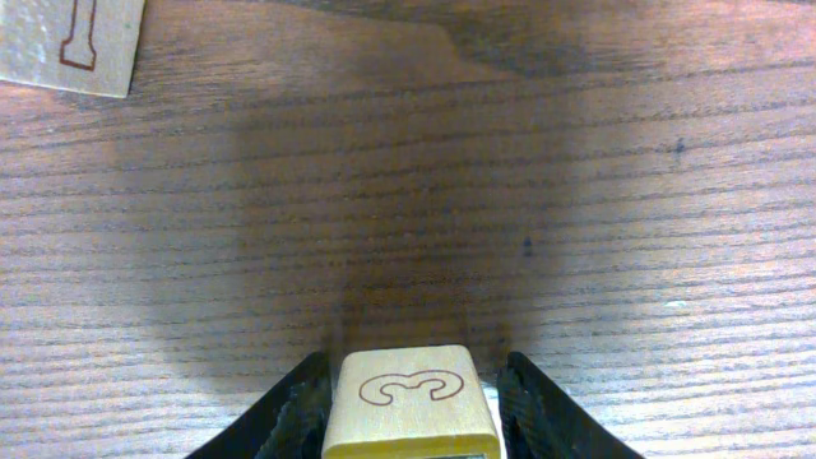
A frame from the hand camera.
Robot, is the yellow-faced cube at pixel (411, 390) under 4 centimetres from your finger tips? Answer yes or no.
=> yes
